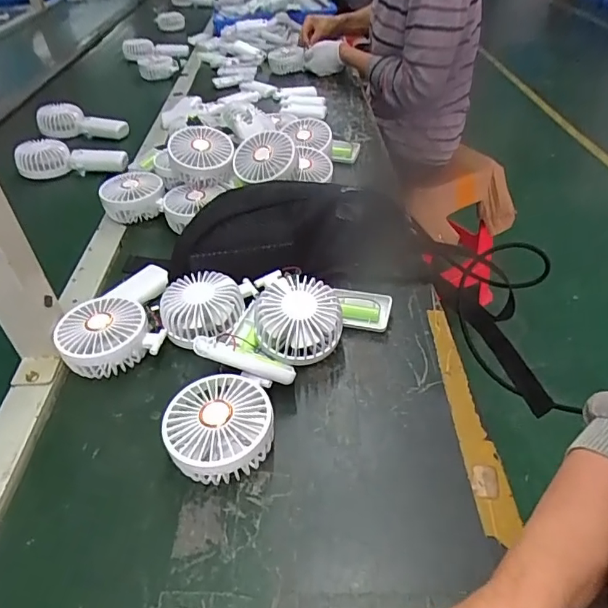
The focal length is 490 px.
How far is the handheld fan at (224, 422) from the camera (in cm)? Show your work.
Opposite edges: (160, 428), (274, 428)
True size ≈ 9.9 cm
Apparent size = 274 − 160 = 114 px
Distance from the camera = focal length × true size ÷ apparent size = 490 × 9.9 ÷ 114 = 42.6 cm
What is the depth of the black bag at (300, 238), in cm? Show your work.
Opposite edges: (175, 244), (424, 248)
True size ≈ 30.5 cm
Apparent size = √((424 − 175)² + (248 − 244)²) = 249 px
Distance from the camera = focal length × true size ÷ apparent size = 490 × 30.5 ÷ 249 = 60.0 cm
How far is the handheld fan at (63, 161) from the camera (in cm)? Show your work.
Opposite edges: (14, 163), (125, 152)
True size ≈ 19.3 cm
Apparent size = √((125 − 14)² + (163 − 152)²) = 112 px
Distance from the camera = focal length × true size ÷ apparent size = 490 × 19.3 ÷ 112 = 84.4 cm
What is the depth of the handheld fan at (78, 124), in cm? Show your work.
Opposite edges: (36, 120), (127, 122)
True size ≈ 18.1 cm
Apparent size = √((127 − 36)² + (122 − 120)²) = 91 px
Distance from the camera = focal length × true size ÷ apparent size = 490 × 18.1 ÷ 91 = 97.5 cm
